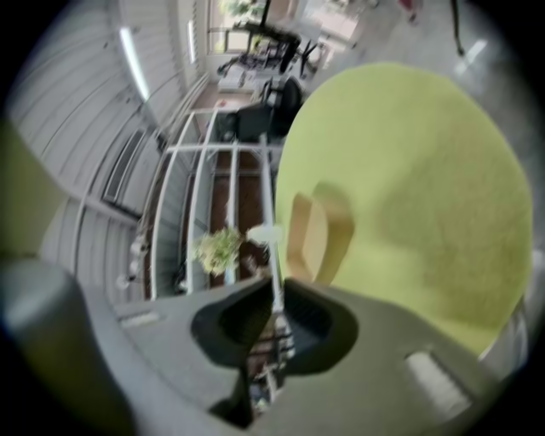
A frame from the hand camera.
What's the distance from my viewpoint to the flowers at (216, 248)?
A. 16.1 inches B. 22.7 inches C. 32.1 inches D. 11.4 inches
A
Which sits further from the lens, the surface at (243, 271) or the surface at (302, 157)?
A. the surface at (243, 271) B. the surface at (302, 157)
A
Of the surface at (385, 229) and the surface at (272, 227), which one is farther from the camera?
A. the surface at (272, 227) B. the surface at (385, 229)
A
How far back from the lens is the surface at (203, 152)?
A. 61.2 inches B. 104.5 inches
A
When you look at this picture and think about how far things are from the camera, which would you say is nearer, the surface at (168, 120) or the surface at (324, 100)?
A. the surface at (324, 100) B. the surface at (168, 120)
A
